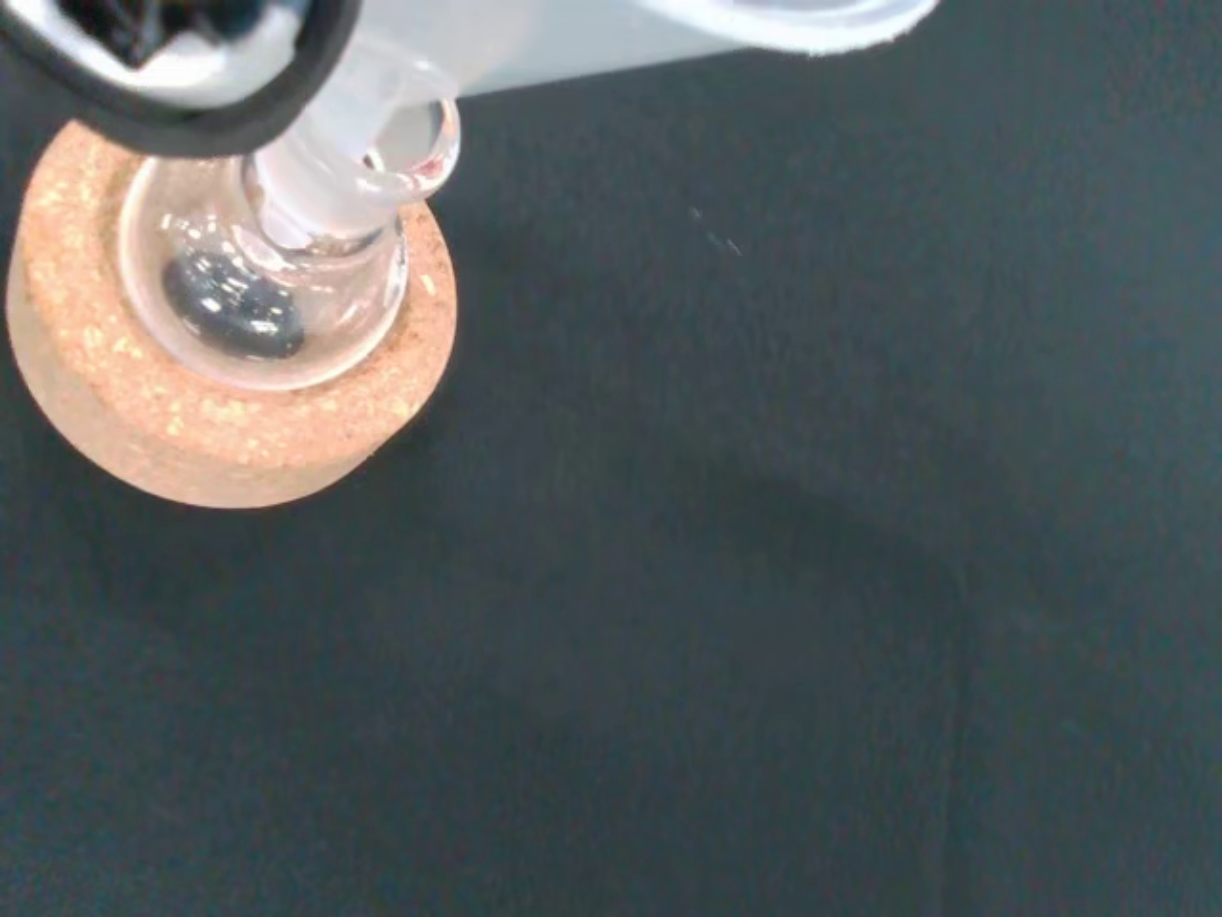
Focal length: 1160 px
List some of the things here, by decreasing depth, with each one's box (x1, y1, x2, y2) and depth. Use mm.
round-bottom glass flask: [118, 101, 460, 390]; 197 mm
cork ring stand: [6, 126, 456, 508]; 196 mm

